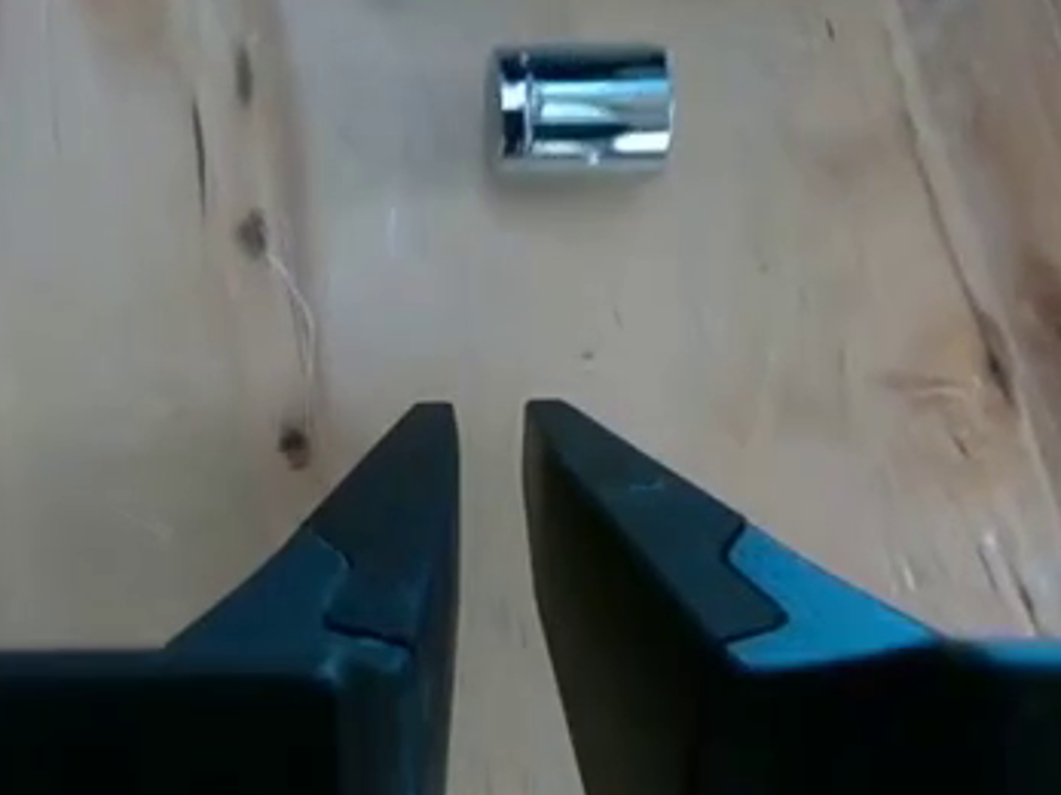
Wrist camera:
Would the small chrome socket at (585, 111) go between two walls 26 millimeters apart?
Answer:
yes
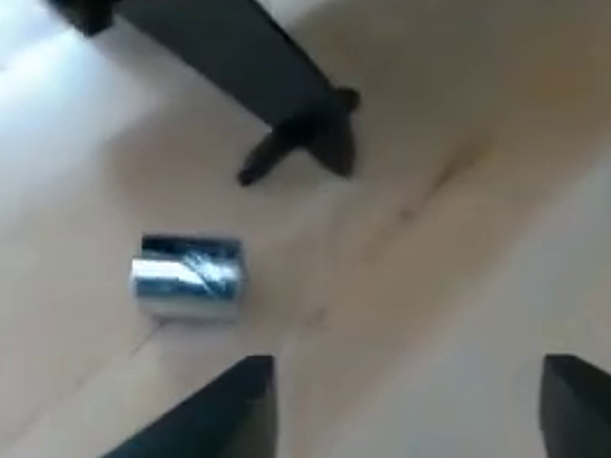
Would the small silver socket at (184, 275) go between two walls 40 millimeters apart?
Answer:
yes
